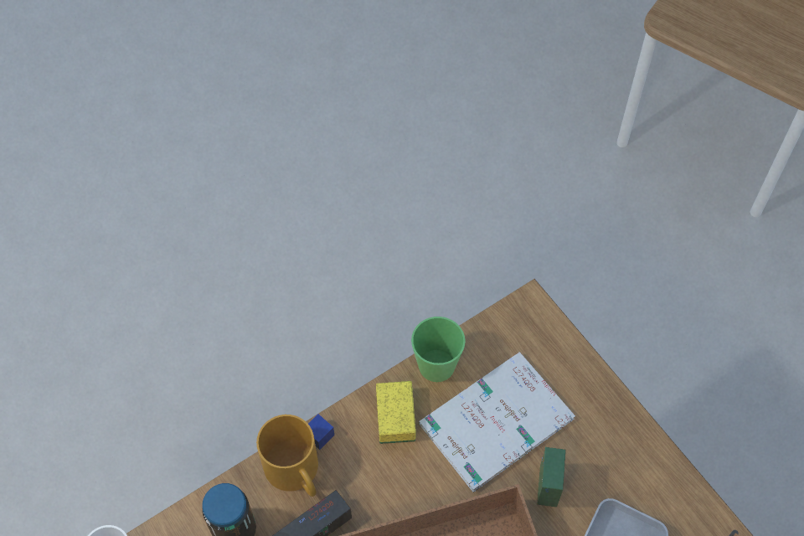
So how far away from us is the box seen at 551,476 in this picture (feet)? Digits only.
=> 5.9
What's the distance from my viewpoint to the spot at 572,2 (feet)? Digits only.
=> 10.9
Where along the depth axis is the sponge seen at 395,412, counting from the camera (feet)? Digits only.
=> 6.2
